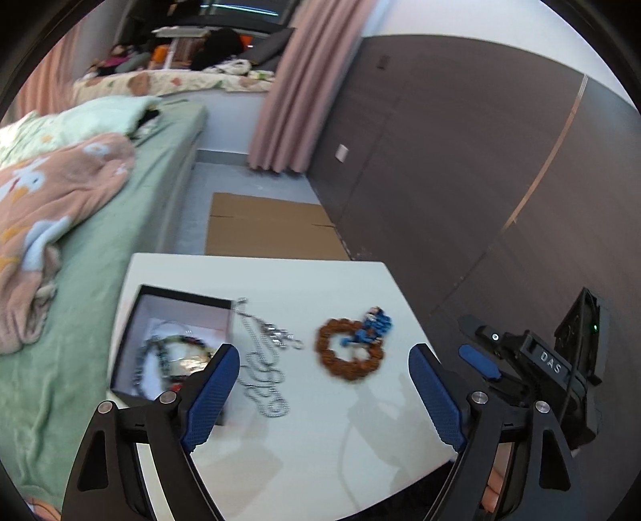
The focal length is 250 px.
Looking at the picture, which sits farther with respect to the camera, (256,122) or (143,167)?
(256,122)

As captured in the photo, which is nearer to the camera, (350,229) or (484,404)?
(484,404)

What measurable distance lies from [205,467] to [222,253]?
89.9 cm

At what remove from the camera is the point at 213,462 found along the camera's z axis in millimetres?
164

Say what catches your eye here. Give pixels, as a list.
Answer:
- pink patterned blanket (52, 209)

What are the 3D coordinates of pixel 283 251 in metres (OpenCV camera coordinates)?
(-0.172, -0.120, 1.089)

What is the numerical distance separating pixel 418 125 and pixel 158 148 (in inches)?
36.27

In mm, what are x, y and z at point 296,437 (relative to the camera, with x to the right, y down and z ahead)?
(-26, 161, 212)

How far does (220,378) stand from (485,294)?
70.2 centimetres

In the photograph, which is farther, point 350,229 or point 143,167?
point 350,229

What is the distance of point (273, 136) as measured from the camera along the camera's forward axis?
1.354 metres

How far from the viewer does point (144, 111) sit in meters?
0.535

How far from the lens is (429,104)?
71.0 cm

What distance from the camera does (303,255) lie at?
1120mm

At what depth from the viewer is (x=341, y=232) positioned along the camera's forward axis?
1298 mm

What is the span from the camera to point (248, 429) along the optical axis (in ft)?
0.662

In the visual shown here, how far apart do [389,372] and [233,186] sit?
1389mm

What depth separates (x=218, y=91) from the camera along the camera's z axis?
1.120 meters
